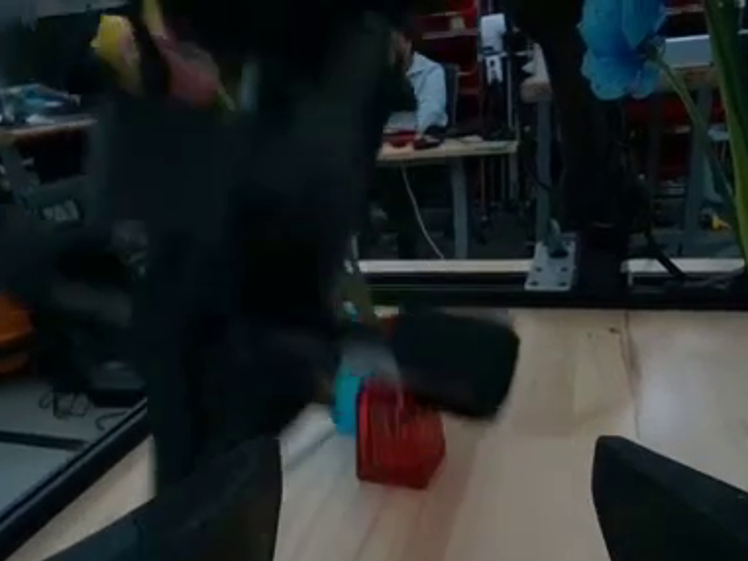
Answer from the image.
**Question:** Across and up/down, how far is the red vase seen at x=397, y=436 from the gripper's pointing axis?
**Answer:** Shift 0.2 in left and 5.5 in down.

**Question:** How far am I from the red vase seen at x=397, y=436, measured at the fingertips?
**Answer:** Looks like 12.5 in.

